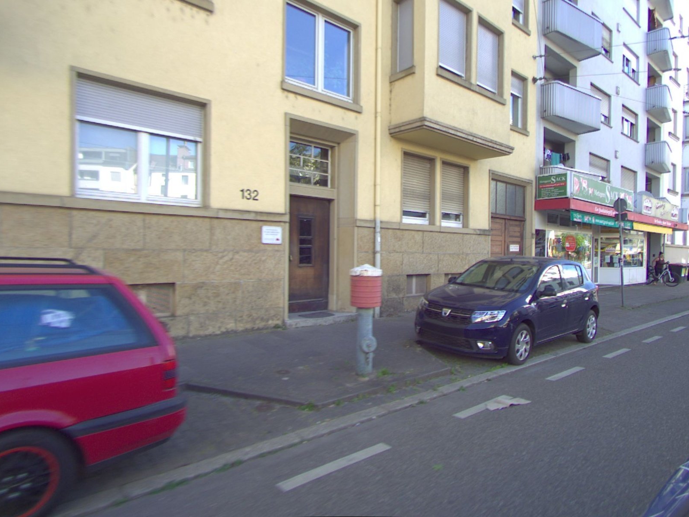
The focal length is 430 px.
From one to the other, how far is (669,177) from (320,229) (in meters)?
24.5

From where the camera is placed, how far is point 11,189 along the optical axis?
17.5 feet

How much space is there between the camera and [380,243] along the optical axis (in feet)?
30.7

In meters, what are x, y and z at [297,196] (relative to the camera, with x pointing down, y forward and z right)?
(-1.22, 8.76, -0.96)

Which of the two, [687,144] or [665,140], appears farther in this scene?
[687,144]

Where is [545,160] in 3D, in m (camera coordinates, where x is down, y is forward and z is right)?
(-3.73, 16.76, 7.94)

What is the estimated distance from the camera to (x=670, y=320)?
34.0 ft

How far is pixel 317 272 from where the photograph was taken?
29.9ft

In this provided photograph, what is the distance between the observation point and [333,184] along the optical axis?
362 inches

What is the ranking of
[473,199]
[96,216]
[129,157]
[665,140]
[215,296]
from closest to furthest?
[96,216]
[129,157]
[215,296]
[473,199]
[665,140]

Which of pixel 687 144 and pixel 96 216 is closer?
pixel 96 216

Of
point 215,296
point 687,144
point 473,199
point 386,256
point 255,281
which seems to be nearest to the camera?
point 215,296

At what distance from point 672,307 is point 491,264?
8.98 meters

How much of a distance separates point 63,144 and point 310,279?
485cm

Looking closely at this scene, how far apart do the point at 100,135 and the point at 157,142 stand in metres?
0.79

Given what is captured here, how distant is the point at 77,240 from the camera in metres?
5.82

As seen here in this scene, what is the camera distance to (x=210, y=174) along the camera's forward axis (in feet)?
22.9

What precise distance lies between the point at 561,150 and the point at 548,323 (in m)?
13.3

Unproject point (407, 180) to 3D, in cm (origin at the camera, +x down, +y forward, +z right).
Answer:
(-181, 1025, 152)

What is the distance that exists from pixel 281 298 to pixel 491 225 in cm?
717

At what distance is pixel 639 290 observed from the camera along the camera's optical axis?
55.7 feet

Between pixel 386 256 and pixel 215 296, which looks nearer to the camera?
pixel 215 296

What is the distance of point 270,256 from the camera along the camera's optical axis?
7.69m
